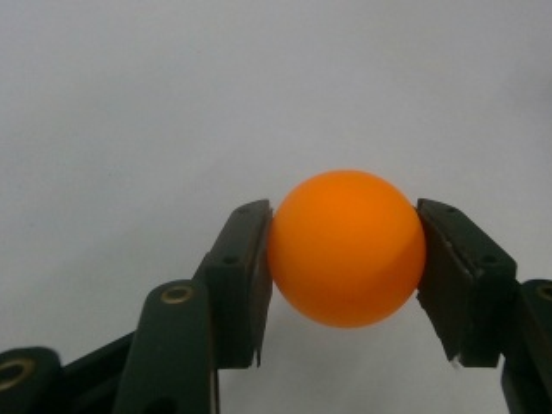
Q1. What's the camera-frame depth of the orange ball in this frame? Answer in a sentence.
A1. From the viewpoint of this photo, the orange ball is 7.4 centimeters away.

